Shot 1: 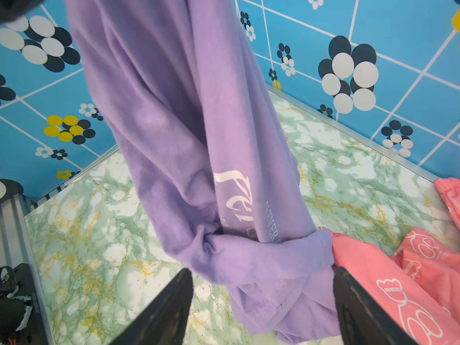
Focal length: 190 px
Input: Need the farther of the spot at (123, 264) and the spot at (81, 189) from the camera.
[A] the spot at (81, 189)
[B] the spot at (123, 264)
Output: [A] the spot at (81, 189)
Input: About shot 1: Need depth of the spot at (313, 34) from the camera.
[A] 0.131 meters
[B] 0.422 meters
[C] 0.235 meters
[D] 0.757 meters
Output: [B] 0.422 meters
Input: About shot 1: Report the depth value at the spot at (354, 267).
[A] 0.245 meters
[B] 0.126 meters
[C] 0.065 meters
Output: [A] 0.245 meters
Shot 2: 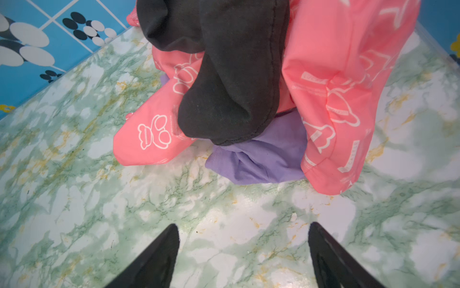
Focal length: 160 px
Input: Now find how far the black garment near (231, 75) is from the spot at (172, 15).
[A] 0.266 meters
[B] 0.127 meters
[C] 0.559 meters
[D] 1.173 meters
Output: [B] 0.127 meters
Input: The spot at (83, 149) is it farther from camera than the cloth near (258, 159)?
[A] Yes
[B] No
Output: [A] Yes
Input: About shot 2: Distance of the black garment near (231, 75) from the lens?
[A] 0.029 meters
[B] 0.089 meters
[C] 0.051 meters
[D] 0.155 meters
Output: [D] 0.155 meters
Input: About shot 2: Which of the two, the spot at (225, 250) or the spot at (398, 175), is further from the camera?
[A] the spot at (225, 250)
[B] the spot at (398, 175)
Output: [A] the spot at (225, 250)
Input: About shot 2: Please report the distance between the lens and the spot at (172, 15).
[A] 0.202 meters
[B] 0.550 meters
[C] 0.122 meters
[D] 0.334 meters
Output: [A] 0.202 meters
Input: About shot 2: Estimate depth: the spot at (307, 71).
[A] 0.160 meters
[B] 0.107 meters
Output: [B] 0.107 meters
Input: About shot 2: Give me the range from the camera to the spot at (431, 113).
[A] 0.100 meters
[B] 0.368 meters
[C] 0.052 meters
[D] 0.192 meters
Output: [D] 0.192 meters
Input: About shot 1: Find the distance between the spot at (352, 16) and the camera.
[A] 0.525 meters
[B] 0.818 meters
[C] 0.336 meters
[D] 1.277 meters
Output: [C] 0.336 meters
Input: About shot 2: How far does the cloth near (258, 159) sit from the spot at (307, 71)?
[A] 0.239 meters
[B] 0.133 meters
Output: [B] 0.133 meters
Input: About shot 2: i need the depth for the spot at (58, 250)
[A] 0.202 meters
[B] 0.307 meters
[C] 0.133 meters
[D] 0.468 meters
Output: [B] 0.307 meters
